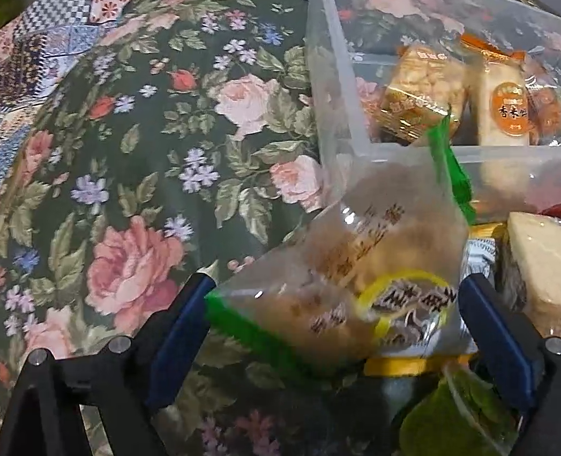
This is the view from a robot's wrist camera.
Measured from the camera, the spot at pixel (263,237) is 0.166m away.
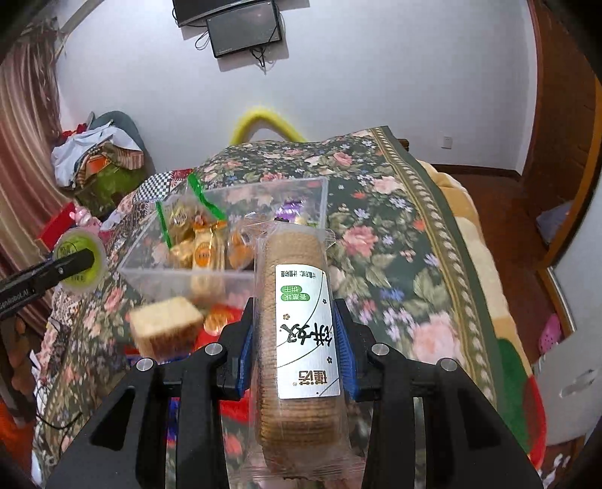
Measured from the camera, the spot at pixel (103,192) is 1.124m away.
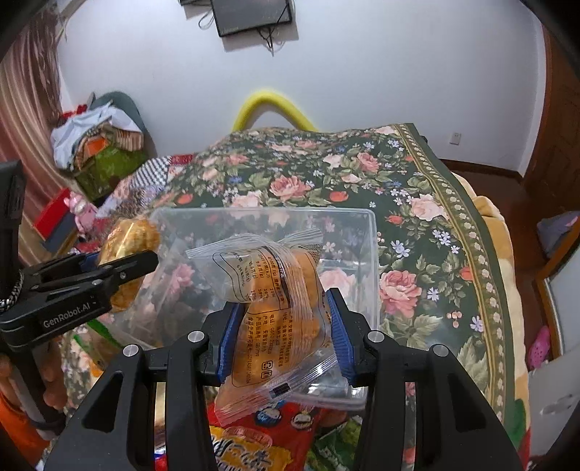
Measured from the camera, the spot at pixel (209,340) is 0.075m away.
